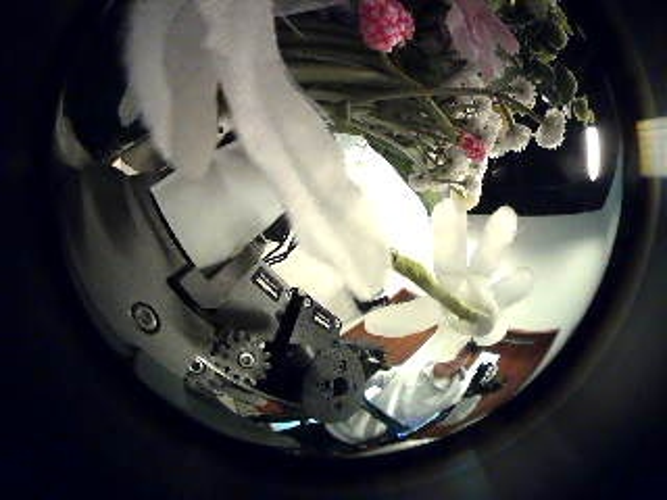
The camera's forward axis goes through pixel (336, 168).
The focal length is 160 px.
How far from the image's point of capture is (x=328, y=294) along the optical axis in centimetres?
103.8
